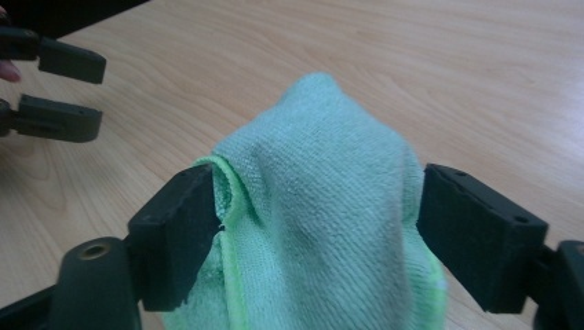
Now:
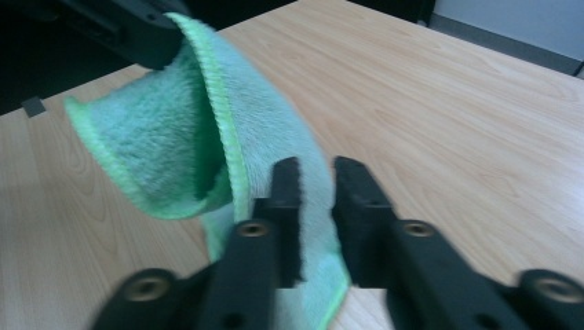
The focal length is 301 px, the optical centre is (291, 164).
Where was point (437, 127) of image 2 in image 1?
[428, 36]
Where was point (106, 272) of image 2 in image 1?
[52, 232]
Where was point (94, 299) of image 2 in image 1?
[36, 263]
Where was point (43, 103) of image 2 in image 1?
out of view
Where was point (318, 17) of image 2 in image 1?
out of view
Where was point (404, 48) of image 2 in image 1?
out of view
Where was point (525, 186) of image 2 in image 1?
[538, 72]
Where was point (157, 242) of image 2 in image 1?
[118, 189]
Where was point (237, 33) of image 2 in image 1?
out of view
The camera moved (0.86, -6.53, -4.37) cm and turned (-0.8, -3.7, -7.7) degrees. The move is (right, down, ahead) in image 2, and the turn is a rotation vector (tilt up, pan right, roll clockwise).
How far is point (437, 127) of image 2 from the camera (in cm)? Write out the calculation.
Match in image 1: (428, 36)
Lens distortion: small
With the camera's turn undone = (428, 36) rotated by (0.8, 3.7, 7.7) degrees = (470, 48)
Disparity in y = 48 - 127 = -79 px
Pixels from centre = 48 - 164 = -116 px
Depth = (focal length * move down - pixels from centre * move ahead) / disparity = (301 * (-6.53) - (-116) * (-4.37)) / (-79) = (-1965.53 - 506.92) / (-79) = -2472.45 / (-79) = 31.3 cm
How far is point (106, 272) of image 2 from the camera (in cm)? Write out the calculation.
Match in image 1: (52, 232)
Lens distortion: small
With the camera's turn undone = (52, 232) rotated by (0.8, 3.7, 7.7) degrees = (76, 195)
Disparity in y = 195 - 272 = -77 px
Pixels from centre = 195 - 164 = 31 px
Depth = (focal length * move down - pixels from centre * move ahead) / disparity = (301 * (-6.53) - 31 * (-4.37)) / (-77) = (-1965.53 - (-135.47)) / (-77) = -1830.06 / (-77) = 23.8 cm
